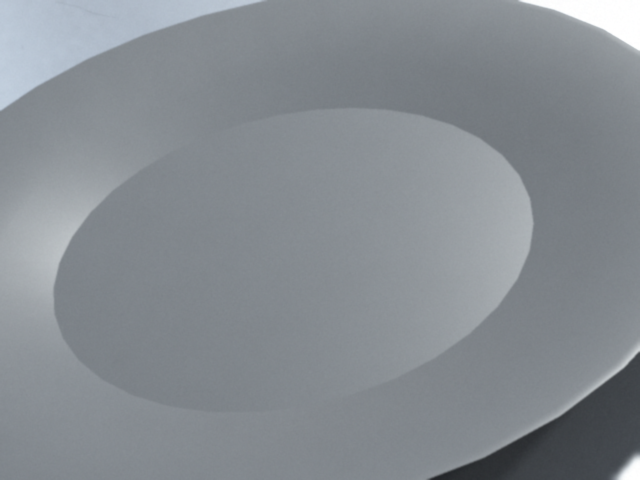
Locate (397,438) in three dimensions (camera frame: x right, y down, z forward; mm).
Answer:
(20, 51, 430)

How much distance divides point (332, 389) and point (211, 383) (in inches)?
1.43

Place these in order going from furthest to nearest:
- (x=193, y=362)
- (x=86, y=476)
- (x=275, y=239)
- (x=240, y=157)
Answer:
(x=240, y=157), (x=275, y=239), (x=193, y=362), (x=86, y=476)

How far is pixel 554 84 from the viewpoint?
55.0 centimetres

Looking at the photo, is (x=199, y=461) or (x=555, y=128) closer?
(x=199, y=461)

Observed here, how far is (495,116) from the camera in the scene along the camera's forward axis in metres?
0.552

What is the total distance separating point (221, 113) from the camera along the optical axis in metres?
0.586

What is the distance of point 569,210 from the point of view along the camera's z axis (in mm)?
503

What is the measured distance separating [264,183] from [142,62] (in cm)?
8.4

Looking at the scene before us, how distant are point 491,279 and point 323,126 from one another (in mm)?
109

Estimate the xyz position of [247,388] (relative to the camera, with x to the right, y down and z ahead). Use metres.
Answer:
(-0.021, 0.042, 0.471)

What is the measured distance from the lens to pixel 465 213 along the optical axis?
0.517 metres

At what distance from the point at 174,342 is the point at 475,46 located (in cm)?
16.1

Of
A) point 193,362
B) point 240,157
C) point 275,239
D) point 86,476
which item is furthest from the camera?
point 240,157

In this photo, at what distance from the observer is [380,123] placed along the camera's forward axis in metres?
0.567

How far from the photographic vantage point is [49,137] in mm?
580

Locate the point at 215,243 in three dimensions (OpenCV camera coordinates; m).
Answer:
(-0.033, 0.001, 0.529)

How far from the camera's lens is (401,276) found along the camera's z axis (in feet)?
1.635

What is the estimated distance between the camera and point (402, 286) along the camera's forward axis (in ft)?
1.622

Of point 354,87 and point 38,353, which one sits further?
point 354,87

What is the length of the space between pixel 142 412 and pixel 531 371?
0.362ft

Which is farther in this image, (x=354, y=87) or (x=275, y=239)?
(x=354, y=87)

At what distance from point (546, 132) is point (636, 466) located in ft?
0.475
